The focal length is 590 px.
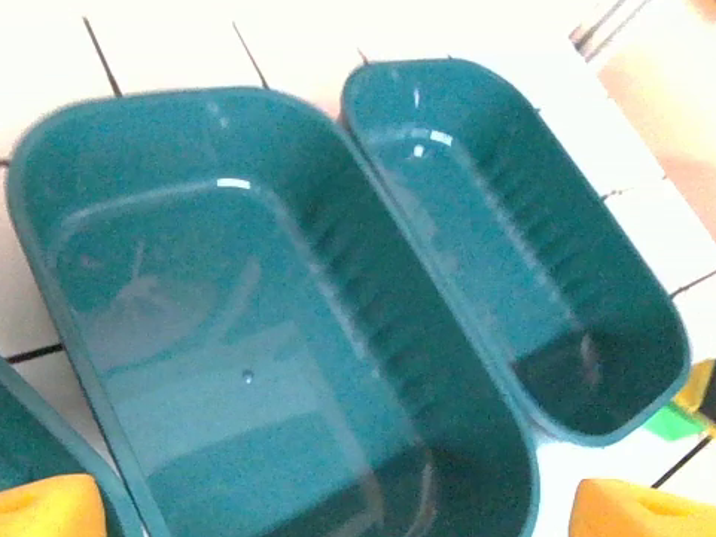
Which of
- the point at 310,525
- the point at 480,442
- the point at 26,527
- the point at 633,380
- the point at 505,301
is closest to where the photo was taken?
the point at 26,527

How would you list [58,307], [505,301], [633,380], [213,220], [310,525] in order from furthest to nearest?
1. [505,301]
2. [633,380]
3. [213,220]
4. [310,525]
5. [58,307]

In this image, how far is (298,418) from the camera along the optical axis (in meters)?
0.282

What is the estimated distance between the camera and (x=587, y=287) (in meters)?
0.405

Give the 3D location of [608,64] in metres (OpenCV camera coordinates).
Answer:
(0.278, -0.227, 0.677)

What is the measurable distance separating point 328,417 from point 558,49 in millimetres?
501

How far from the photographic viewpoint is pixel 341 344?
315mm

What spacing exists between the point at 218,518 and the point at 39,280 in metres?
0.123

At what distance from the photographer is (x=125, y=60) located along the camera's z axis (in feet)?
1.136

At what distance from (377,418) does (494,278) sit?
0.144 m

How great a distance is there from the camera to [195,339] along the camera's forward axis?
0.908 feet

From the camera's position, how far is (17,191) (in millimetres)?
209

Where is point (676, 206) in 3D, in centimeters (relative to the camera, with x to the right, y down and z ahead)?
(30.5, -5.9, 57.9)

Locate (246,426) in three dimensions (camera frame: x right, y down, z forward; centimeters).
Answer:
(-5.2, 7.3, 26.8)

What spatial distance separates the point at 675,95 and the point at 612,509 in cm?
65.8

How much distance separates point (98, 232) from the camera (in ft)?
0.908

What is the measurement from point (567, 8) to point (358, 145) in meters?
0.430

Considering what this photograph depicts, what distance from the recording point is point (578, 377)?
1.268 ft

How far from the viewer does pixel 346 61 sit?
1.459 feet

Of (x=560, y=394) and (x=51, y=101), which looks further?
(x=560, y=394)

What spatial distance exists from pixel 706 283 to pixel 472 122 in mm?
272

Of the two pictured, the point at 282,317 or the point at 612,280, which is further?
the point at 612,280

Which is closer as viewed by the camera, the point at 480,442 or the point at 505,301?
the point at 480,442
